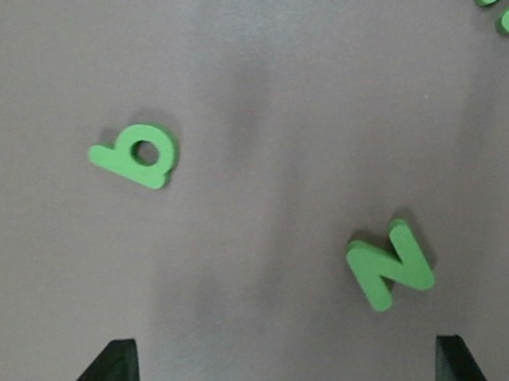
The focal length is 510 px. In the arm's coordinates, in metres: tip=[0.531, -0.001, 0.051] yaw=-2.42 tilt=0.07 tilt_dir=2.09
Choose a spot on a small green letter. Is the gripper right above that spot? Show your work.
Small green letter: pixel (119, 158)
Where the gripper would land: (296, 274)
Offset right in the image ≈ -0.070 m
Offset up in the image ≈ 0.054 m
Image right, in the arm's axes = (cos(yaw), sin(yaw)) = (cos(-2.42), sin(-2.42)) = (-0.751, -0.661)
Image up, in the arm's axes = (-sin(yaw), cos(yaw)) = (0.661, -0.751)
Move = offset right × image right + offset up × image up = -0.070 × (-0.751, -0.661) + 0.054 × (0.661, -0.751) = (0.088, 0.006) m
Goal = tip + move = (0.531, -0.001) + (0.088, 0.006) = (0.619, 0.005) m
Distance to move = √(0.088² + 0.006²) = 0.088 m
Lined up (within 0.02 m)? 0.088 ≥ 0.02, so no
